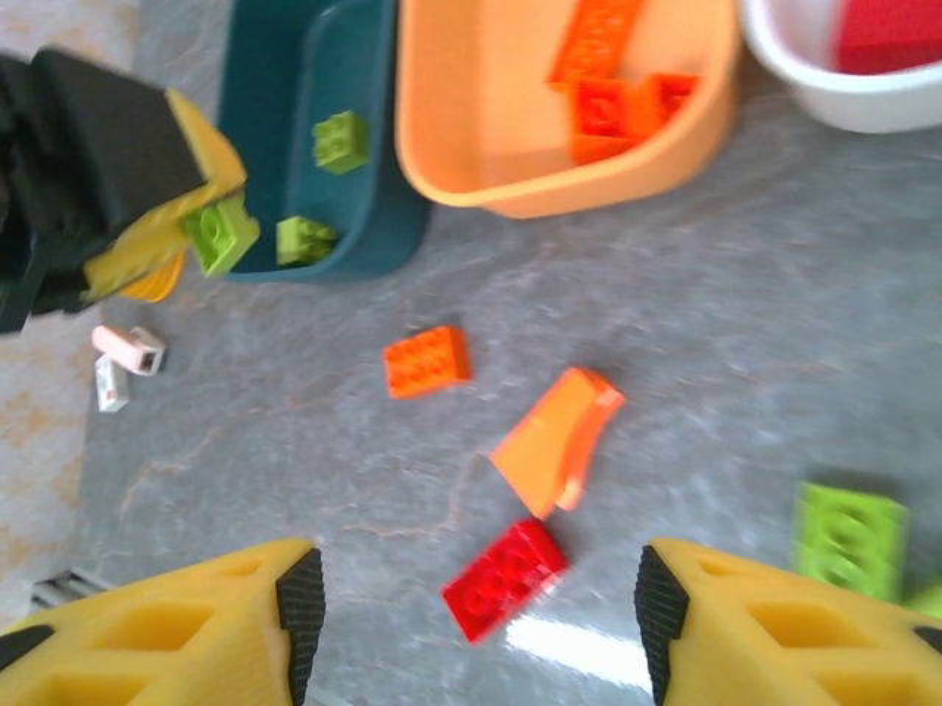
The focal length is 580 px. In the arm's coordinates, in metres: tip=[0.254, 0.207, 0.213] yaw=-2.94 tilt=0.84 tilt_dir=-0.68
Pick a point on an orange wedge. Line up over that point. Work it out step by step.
Orange wedge: at (557, 439)
Going straight down, the gripper lands at: (737, 485)
Error right in the picture ≈ -0.070 m
Error up in the picture ≈ 0.021 m
Picture right, in the arm's axes = (cos(yaw), sin(yaw)) = (cos(-2.94), sin(-2.94)) = (-0.980, -0.200)
Picture up, in the arm's axes = (-sin(yaw), cos(yaw)) = (0.200, -0.980)
Move = error right × picture right + error up × picture up = -0.070 × (-0.980, -0.200) + 0.021 × (0.200, -0.980) = (0.073, -0.007) m
New position = tip + move = (0.254, 0.207) + (0.073, -0.007) = (0.327, 0.200) m
Distance to move = √(0.073² + (-0.007)²) = 0.073 m
Lined up before the move (within 0.02 m)? 0.073 ≥ 0.02, so no
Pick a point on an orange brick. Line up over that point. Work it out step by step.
Orange brick: at (427, 361)
Going straight down, the gripper lands at: (737, 485)
Error right in the picture ≈ -0.158 m
Error up in the picture ≈ 0.067 m
Picture right, in the arm's axes = (cos(yaw), sin(yaw)) = (cos(-2.94), sin(-2.94)) = (-0.980, -0.200)
Picture up, in the arm's axes = (-sin(yaw), cos(yaw)) = (0.200, -0.980)
Move = error right × picture right + error up × picture up = -0.158 × (-0.980, -0.200) + 0.067 × (0.200, -0.980) = (0.168, -0.034) m
New position = tip + move = (0.254, 0.207) + (0.168, -0.034) = (0.422, 0.173) m
Distance to move = √(0.168² + (-0.034)²) = 0.171 m
Lined up before the move (within 0.02 m)? 0.171 ≥ 0.02, so no
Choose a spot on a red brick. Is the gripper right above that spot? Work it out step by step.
Red brick: at (505, 578)
Going straight down, the gripper lands at: (737, 485)
Error right in the picture ≈ -0.107 m
Error up in the picture ≈ -0.048 m
Picture right, in the arm's axes = (cos(yaw), sin(yaw)) = (cos(-2.94), sin(-2.94)) = (-0.980, -0.200)
Picture up, in the arm's axes = (-sin(yaw), cos(yaw)) = (0.200, -0.980)
Move = error right × picture right + error up × picture up = -0.107 × (-0.980, -0.200) + (-0.048) × (0.200, -0.980) = (0.095, 0.068) m
New position = tip + move = (0.254, 0.207) + (0.095, 0.068) = (0.349, 0.275) m
Distance to move = √(0.095² + 0.068²) = 0.117 m
Lined up (within 0.02 m)? 0.117 ≥ 0.02, so no
